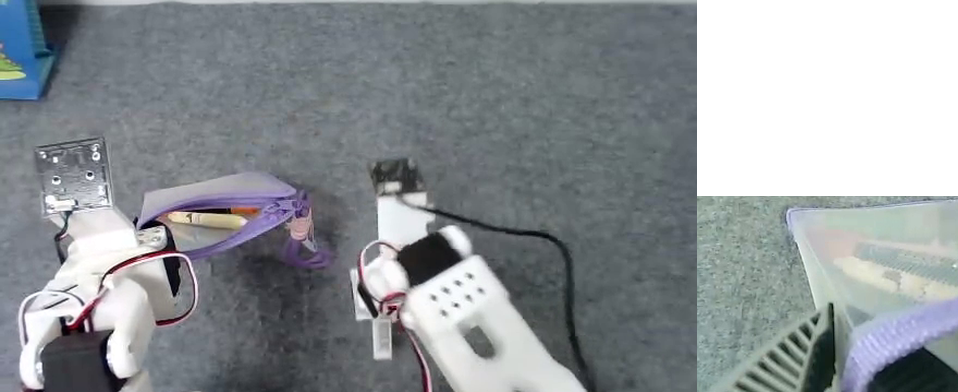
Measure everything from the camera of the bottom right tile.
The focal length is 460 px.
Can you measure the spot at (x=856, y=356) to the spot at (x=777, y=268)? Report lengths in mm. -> 188
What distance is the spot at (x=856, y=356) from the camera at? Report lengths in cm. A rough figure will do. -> 11
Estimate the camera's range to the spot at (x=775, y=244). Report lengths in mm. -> 295
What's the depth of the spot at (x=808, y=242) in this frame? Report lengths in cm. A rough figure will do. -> 28
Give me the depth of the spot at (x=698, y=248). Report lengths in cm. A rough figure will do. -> 30
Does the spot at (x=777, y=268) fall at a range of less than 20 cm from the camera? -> no
